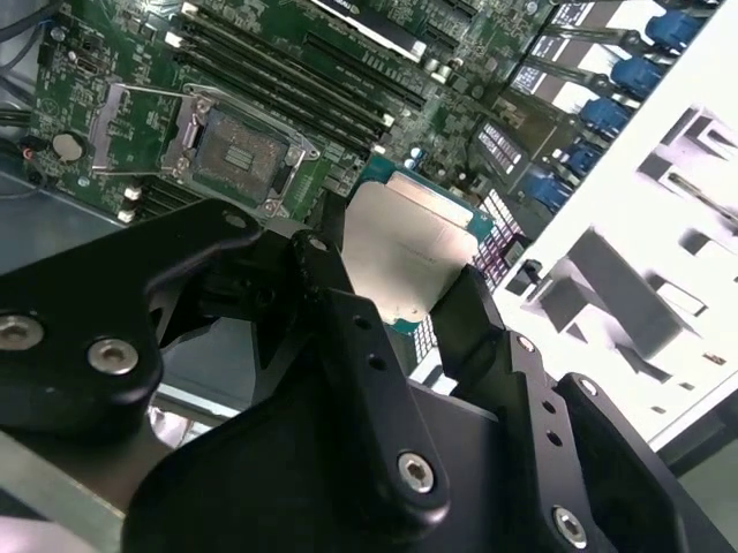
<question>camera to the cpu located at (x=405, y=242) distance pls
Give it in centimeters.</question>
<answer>14.3</answer>
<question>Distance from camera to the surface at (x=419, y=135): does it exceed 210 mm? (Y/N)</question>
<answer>Y</answer>
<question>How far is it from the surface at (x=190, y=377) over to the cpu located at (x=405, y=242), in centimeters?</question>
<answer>18.5</answer>
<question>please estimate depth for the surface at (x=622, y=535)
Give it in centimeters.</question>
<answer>8.9</answer>
